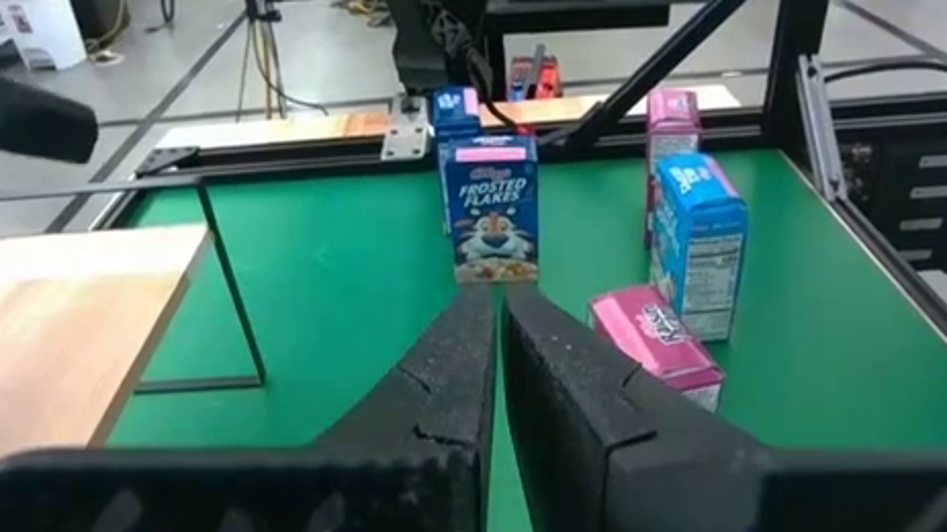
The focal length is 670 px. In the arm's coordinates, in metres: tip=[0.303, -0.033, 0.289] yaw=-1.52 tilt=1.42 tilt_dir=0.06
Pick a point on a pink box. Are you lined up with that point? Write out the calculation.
Pink box: pixel (657, 334)
Going straight down, the gripper lands: below the picture
Gap right in the picture ≈ 0.087 m
Gap up in the picture ≈ 0.169 m
Picture right, in the arm's axes = (cos(yaw), sin(yaw)) = (cos(-1.52), sin(-1.52)) = (0.051, -0.999)
Picture up, in the arm's axes = (-sin(yaw), cos(yaw)) = (0.999, 0.051)
Move = gap right × picture right + gap up × picture up = 0.087 × (0.051, -0.999) + 0.169 × (0.999, 0.051) = (0.173, -0.078) m
Target = tip + move = (0.303, -0.033) + (0.173, -0.078) = (0.476, -0.111) m
Length of the move = √(0.173² + (-0.078)²) = 0.190 m
Lined up (within 0.02 m)? 0.190 ≥ 0.02, so no
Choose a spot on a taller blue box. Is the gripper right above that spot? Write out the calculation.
Taller blue box: pixel (698, 238)
Going straight down, the gripper lands: below the picture
Gap right in the picture ≈ 0.146 m
Gap up in the picture ≈ 0.280 m
Picture right, in the arm's axes = (cos(yaw), sin(yaw)) = (cos(-1.52), sin(-1.52)) = (0.051, -0.999)
Picture up, in the arm's axes = (-sin(yaw), cos(yaw)) = (0.999, 0.051)
Move = gap right × picture right + gap up × picture up = 0.146 × (0.051, -0.999) + 0.280 × (0.999, 0.051) = (0.287, -0.132) m
Target = tip + move = (0.303, -0.033) + (0.287, -0.132) = (0.590, -0.165) m
Length of the move = √(0.287² + (-0.132)²) = 0.316 m
Lined up (within 0.02 m)? 0.316 ≥ 0.02, so no
